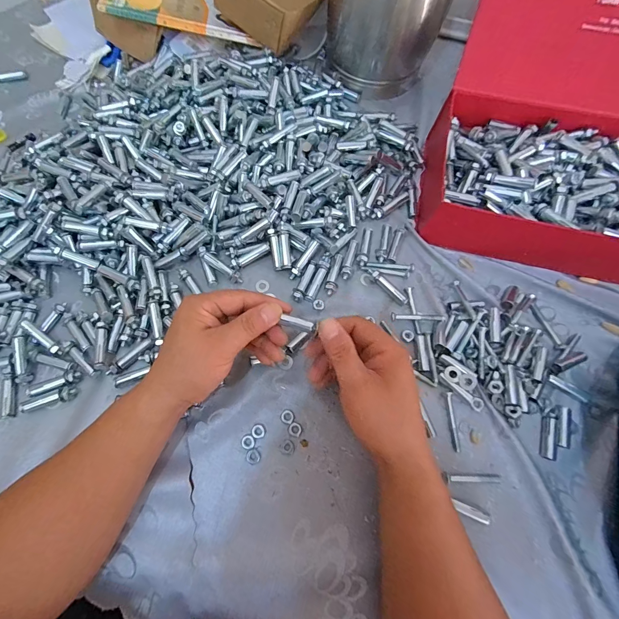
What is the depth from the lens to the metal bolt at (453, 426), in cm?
33.9
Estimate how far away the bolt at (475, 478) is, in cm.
32.0
